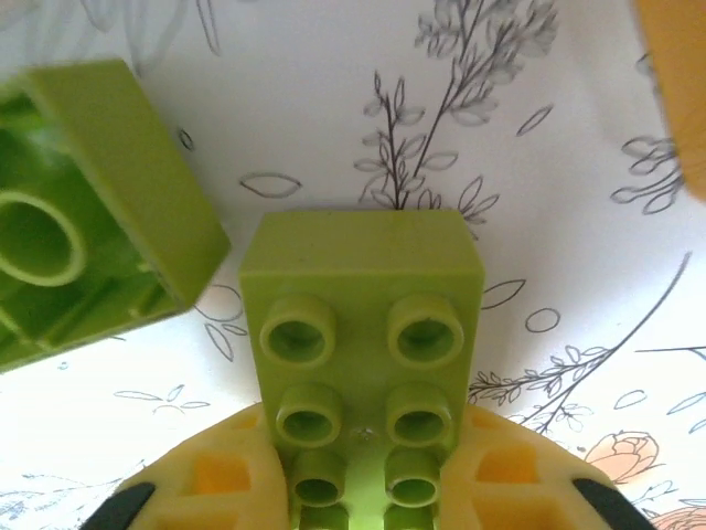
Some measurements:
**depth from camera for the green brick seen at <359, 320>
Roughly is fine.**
0.06 m

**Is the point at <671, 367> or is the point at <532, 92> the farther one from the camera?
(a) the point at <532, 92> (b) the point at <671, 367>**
(b) the point at <671, 367>

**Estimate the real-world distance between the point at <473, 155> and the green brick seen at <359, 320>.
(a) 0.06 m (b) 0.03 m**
(b) 0.03 m

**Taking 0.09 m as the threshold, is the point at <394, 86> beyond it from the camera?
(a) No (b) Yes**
(a) No

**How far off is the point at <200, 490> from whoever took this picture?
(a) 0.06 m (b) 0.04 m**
(a) 0.06 m

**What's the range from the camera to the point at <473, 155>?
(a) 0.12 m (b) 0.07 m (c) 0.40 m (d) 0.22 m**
(b) 0.07 m

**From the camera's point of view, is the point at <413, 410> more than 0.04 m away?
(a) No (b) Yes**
(b) Yes

